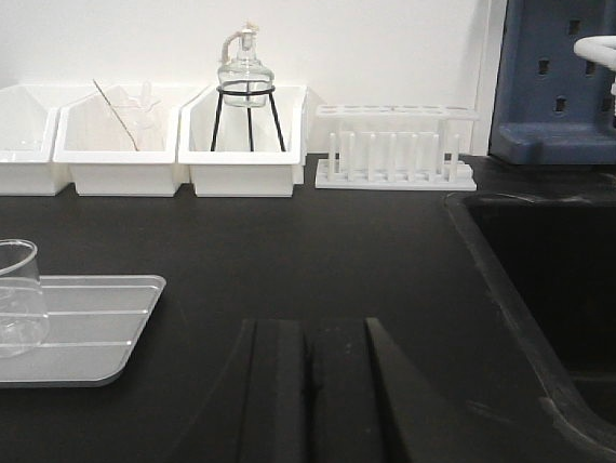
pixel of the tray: [95, 343]
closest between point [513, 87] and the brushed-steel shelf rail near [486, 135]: No brushed-steel shelf rail visible
